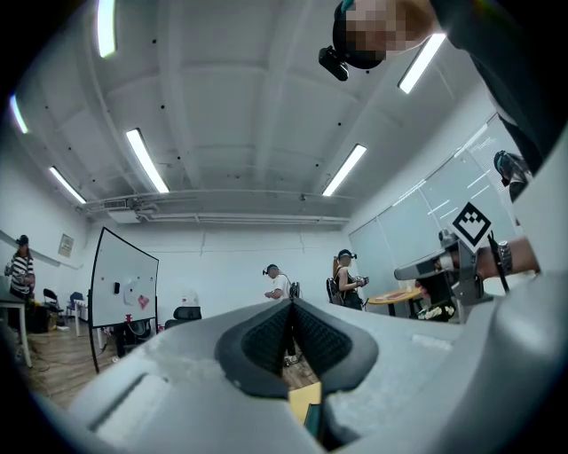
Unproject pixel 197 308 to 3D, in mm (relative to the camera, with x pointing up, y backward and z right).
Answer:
(-872, -1204, -998)

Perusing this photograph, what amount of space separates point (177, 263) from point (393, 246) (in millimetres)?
4353

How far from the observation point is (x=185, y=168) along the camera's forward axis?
6.861 ft

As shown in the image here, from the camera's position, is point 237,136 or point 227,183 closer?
point 237,136

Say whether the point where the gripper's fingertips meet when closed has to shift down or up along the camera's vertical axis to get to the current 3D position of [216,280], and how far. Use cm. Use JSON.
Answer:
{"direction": "down", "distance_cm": 95.8}

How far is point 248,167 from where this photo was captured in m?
2.641

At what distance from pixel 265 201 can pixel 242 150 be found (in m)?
1.428

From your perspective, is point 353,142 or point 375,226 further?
point 375,226

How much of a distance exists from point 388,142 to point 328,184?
5.555ft

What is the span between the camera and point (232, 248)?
9.130ft

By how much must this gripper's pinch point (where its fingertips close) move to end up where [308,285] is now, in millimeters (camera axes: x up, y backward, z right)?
(-1189, -2720, 473)

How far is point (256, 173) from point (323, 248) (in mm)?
2442

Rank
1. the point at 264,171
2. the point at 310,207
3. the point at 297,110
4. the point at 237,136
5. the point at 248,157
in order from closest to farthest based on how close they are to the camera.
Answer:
the point at 297,110 → the point at 237,136 → the point at 248,157 → the point at 264,171 → the point at 310,207

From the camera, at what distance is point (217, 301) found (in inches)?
88.43

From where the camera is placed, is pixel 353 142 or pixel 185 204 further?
pixel 185 204

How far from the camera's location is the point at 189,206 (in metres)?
2.794

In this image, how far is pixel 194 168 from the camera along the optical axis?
2.194 m

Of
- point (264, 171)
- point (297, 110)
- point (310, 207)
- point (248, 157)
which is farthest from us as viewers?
point (310, 207)

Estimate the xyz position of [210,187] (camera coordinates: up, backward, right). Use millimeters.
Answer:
(1051, -2922, -1855)

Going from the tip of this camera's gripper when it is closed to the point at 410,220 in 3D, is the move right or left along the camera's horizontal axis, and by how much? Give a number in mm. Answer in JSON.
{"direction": "right", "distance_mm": 2144}

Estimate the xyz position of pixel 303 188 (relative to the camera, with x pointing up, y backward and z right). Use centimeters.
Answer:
(111.9, -343.5, 45.6)

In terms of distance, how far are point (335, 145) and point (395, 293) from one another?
9.628ft

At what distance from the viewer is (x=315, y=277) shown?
9.701ft

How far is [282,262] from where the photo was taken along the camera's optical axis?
9.604 ft

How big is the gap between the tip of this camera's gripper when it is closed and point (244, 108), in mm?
2528

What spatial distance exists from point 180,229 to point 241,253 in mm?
1584

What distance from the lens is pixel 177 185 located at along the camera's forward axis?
250.1cm
